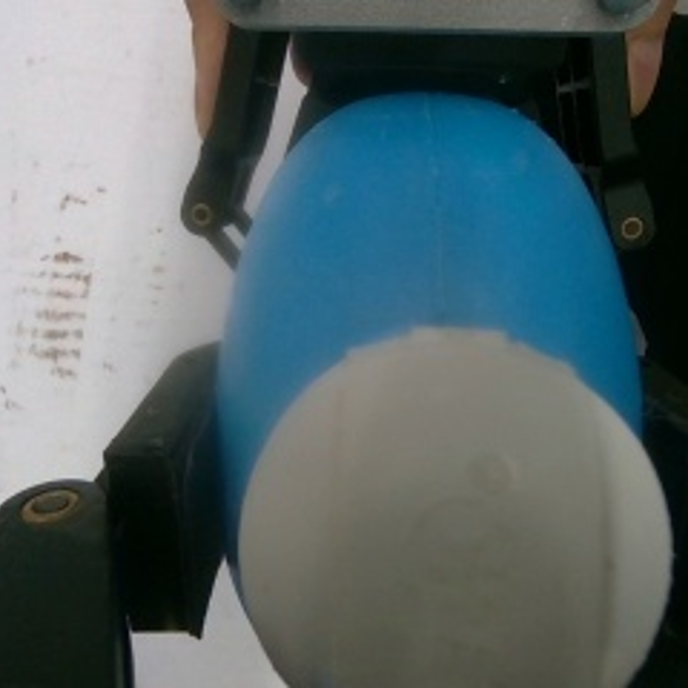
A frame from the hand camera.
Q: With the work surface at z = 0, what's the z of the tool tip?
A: About 9.7 inches.
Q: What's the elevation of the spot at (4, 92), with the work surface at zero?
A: About 0.0 inches.
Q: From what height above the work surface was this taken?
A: About 14.1 inches.
